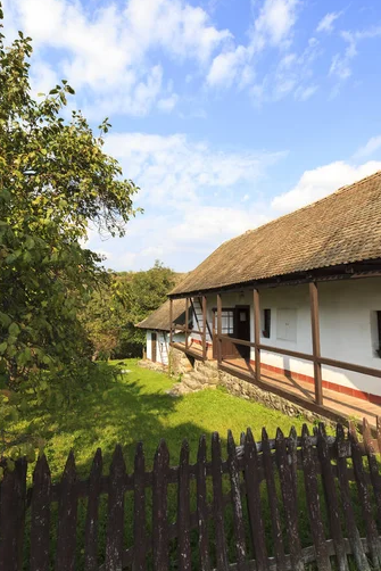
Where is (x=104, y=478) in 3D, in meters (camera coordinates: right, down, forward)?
(-0.71, 1.56, 2.62)

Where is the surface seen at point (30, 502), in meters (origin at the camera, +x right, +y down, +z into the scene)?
(-1.27, 1.71, 2.55)

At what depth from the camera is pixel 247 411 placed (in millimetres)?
8877

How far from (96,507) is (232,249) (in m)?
14.4

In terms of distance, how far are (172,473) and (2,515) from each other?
127 centimetres

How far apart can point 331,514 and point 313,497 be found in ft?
0.79

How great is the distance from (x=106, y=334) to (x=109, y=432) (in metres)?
19.1

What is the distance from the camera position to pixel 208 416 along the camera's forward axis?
845 cm

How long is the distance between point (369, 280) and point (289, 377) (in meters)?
4.06

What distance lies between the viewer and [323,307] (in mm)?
9173

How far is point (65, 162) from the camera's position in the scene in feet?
16.1

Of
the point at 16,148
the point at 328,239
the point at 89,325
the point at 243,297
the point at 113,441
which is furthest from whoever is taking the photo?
the point at 89,325

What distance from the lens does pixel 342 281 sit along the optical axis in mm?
8528

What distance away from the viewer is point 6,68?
441 centimetres

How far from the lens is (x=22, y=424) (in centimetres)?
805

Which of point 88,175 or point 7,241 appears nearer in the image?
point 7,241

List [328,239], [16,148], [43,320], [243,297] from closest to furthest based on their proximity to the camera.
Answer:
1. [43,320]
2. [16,148]
3. [328,239]
4. [243,297]

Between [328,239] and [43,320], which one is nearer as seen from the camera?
[43,320]

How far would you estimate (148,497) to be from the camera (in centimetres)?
452

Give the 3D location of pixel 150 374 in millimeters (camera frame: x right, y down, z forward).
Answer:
(-2450, 5441, 19462)

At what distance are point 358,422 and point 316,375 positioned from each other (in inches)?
47.6

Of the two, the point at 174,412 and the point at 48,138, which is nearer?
the point at 48,138

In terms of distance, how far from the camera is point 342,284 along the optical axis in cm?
856
